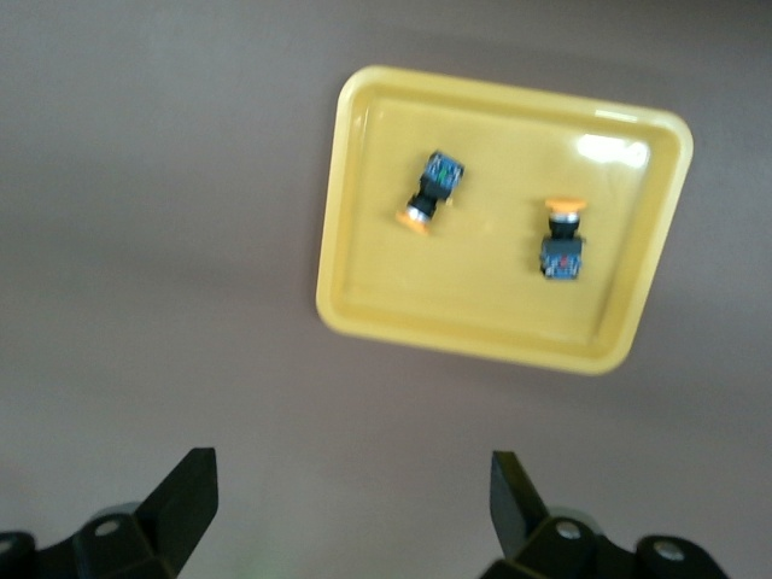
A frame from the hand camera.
Depth to the yellow tray, please. (Unit: centimeters) 51.1 cm
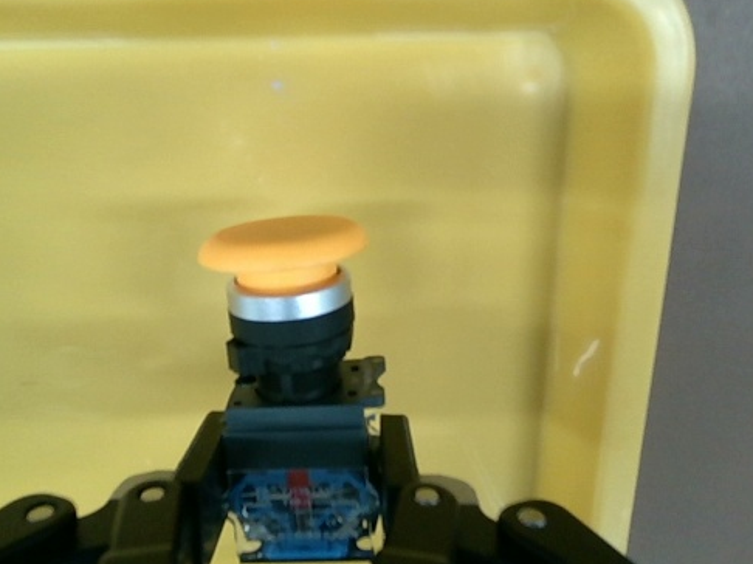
Depth to the yellow tray, please. (Unit: centimeters) 18.9 cm
